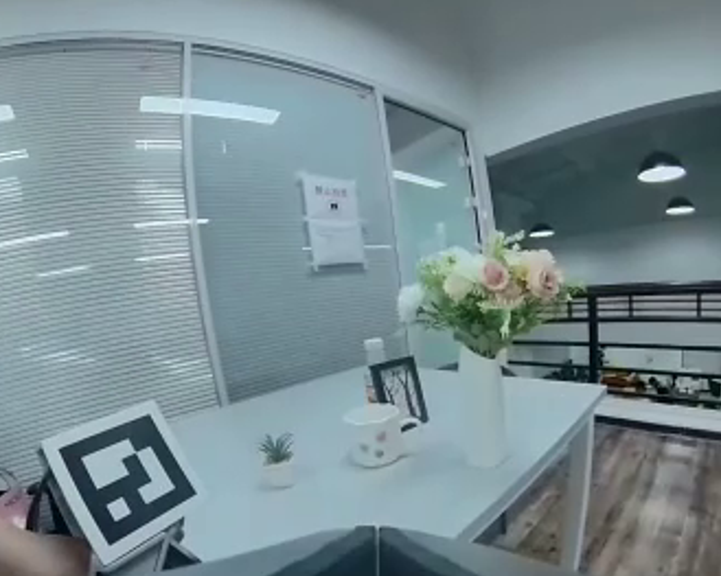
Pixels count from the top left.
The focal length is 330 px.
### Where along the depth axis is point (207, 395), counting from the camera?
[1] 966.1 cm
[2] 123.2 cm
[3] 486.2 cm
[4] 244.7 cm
[2] 123.2 cm

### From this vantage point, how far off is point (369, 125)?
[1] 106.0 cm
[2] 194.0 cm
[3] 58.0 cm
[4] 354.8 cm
[2] 194.0 cm

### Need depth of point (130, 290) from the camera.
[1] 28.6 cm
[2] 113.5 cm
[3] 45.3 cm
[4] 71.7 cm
[2] 113.5 cm

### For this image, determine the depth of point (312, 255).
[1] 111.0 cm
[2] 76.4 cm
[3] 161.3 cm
[3] 161.3 cm

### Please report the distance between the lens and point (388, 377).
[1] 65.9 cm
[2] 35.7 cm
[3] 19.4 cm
[1] 65.9 cm

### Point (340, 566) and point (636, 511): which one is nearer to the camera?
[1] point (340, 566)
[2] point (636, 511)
[1] point (340, 566)

